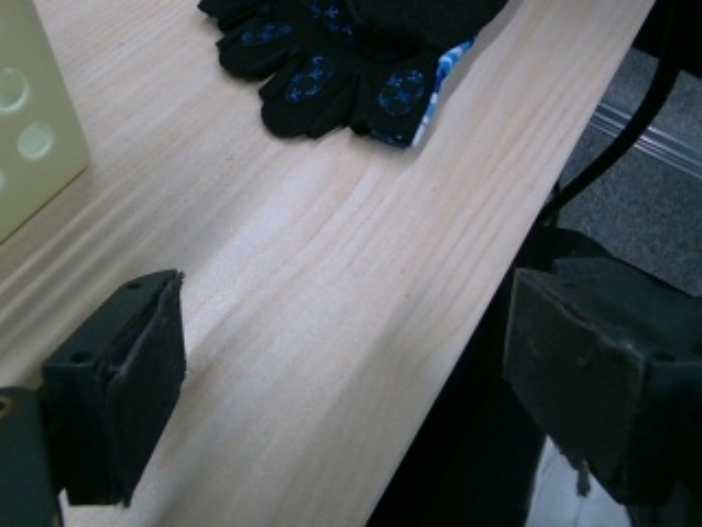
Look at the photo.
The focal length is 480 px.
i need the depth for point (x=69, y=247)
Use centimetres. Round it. 12
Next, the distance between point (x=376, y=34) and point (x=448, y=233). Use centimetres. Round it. 8
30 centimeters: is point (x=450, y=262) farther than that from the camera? No
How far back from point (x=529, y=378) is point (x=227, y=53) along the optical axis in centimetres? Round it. 7
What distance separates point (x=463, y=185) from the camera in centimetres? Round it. 15
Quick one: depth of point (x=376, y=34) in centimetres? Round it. 16
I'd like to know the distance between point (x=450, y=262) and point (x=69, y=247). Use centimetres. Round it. 10
